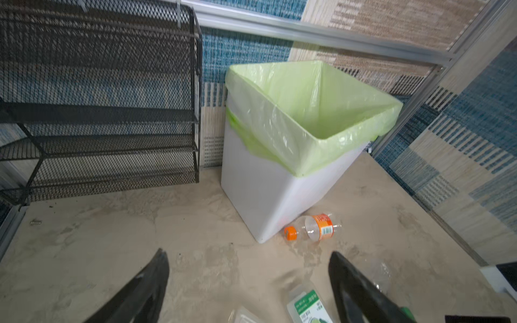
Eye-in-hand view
Query: Looking through the wrist camera, on which side of the gripper would you not find the orange label at (x=322, y=219): right or left? Answer in JSON.
Result: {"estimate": "left"}
Query: After rotating the image 180 degrees, would the green lime label at (x=306, y=302) be shown higher than the orange label at (x=322, y=219)? Answer in JSON.
Result: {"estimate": "yes"}
